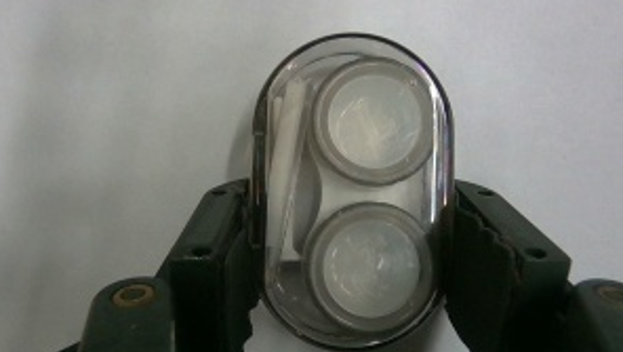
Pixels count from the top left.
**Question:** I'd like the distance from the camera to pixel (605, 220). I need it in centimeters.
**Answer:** 11.2 cm

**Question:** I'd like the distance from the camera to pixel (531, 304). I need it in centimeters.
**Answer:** 6.7 cm

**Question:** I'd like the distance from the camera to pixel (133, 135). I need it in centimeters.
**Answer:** 11.2 cm

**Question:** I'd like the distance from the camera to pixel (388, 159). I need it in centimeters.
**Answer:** 8.4 cm

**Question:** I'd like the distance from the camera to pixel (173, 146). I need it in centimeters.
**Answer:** 11.2 cm

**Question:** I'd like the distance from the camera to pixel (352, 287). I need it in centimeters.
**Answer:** 8.0 cm

